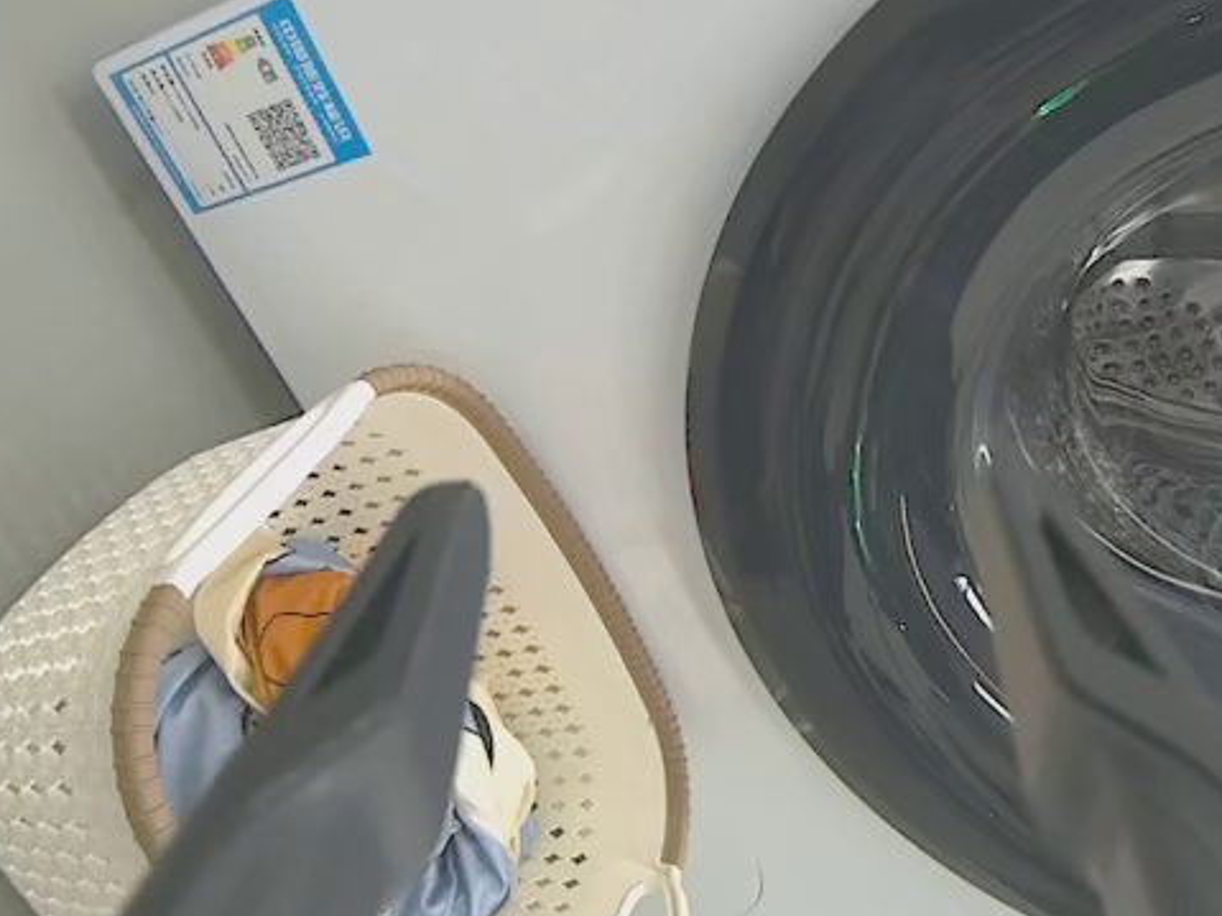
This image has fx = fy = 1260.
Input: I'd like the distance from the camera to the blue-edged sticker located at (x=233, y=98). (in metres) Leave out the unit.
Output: 0.500
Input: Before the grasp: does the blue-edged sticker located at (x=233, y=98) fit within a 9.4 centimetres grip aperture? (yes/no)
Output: Yes
